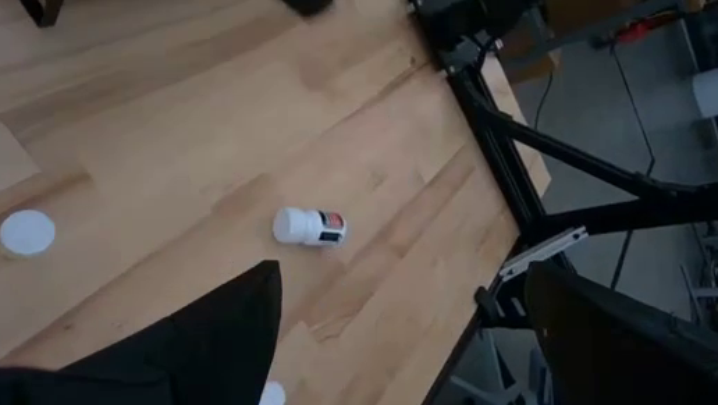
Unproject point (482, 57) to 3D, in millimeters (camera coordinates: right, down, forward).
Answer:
(192, -226, 698)

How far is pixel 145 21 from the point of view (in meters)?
0.396

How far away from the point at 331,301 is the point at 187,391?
428mm

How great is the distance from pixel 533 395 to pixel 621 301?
1626mm

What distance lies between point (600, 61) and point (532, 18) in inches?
86.89

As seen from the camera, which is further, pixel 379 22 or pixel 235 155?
pixel 379 22

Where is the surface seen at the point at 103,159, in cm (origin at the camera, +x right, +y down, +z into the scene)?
(-20.0, -3.4, 35.5)

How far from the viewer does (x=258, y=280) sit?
9.1cm

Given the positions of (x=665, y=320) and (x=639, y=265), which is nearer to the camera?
(x=665, y=320)

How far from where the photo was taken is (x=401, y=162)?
23.61 inches

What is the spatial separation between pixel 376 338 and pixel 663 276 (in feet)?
14.777

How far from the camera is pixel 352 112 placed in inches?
21.80

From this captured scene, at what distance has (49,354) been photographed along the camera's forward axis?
311 millimetres

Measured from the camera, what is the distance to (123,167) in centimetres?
36.4

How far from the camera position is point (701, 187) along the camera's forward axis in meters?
0.586

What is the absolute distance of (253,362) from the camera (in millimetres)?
87

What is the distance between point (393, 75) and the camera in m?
0.617

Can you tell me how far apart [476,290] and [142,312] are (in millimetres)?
465

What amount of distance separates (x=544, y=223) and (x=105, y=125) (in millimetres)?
662

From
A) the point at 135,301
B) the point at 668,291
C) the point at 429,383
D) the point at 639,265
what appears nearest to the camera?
the point at 135,301

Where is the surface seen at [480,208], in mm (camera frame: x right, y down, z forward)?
(194, 9, 713)

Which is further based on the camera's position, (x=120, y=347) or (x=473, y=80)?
(x=473, y=80)

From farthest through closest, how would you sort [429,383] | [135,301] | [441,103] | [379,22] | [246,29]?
[441,103]
[379,22]
[429,383]
[246,29]
[135,301]
